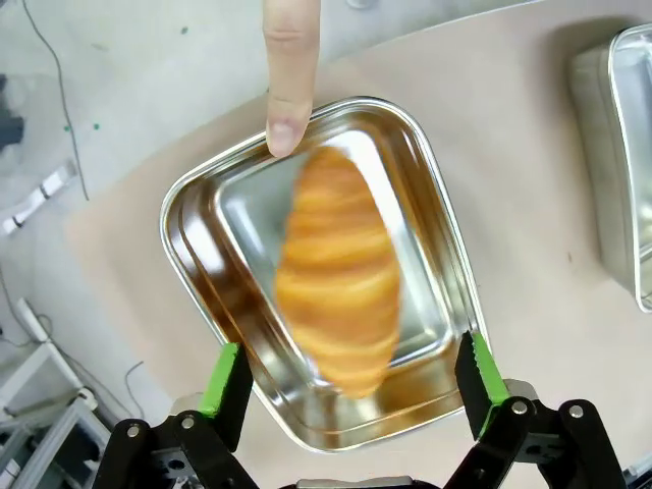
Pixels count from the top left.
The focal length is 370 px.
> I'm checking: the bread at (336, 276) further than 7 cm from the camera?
yes
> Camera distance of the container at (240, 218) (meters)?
about 0.211 m
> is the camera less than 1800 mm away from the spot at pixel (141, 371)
yes
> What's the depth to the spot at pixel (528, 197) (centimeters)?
about 20.9 cm
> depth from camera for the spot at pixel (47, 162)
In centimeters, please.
about 107.0 cm
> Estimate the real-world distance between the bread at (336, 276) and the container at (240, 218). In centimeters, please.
about 7.2 cm
